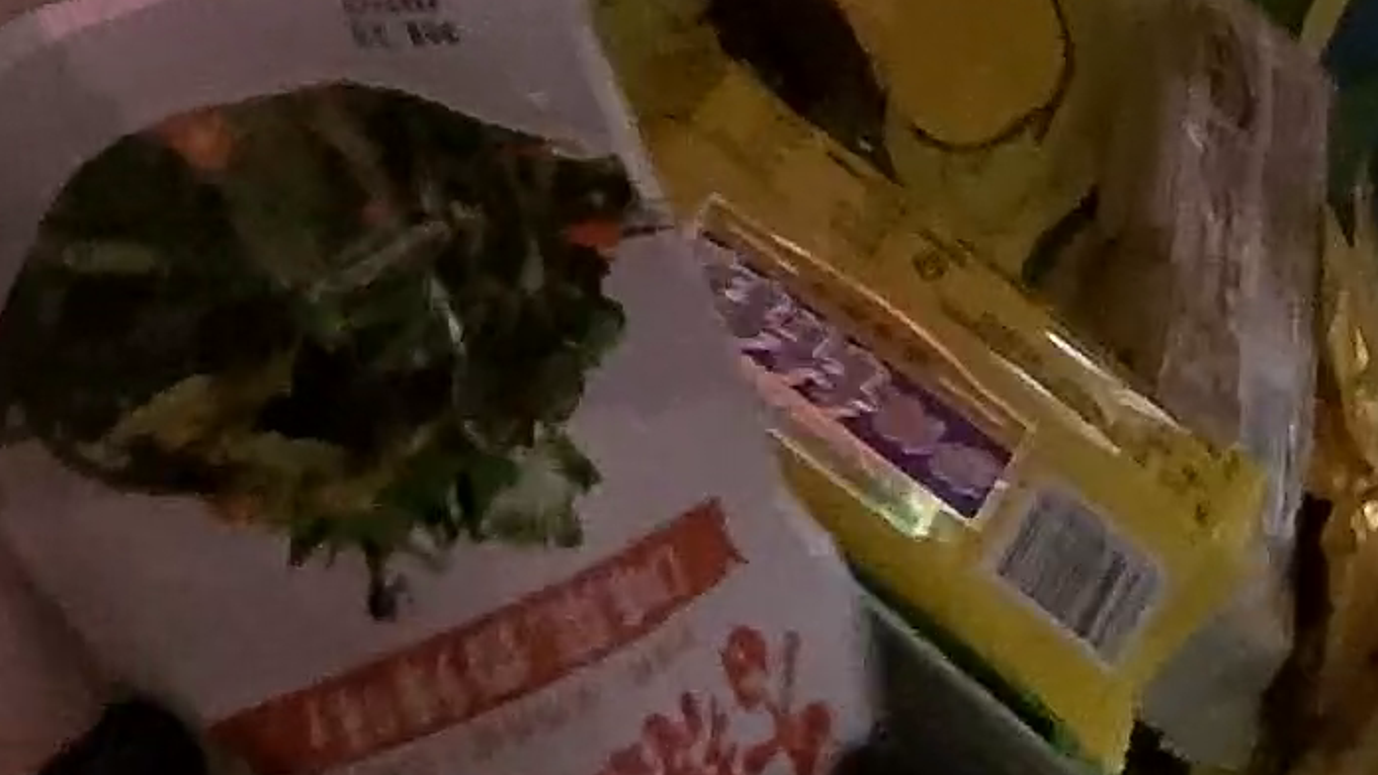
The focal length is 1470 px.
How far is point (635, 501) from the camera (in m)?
0.131
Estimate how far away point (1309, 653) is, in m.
0.203
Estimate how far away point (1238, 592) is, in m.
0.193
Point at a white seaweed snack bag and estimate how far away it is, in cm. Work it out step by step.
Position in the image: (297, 303)
Endpoints: (180, 711), (768, 442)
Apparent size = √((768 − 180)² + (711 − 442)²) = 647 px
Real size ≈ 6.0 cm
Distance from the camera = focal length × real size ÷ apparent size = 1470 × 6.0 ÷ 647 = 13.6 cm
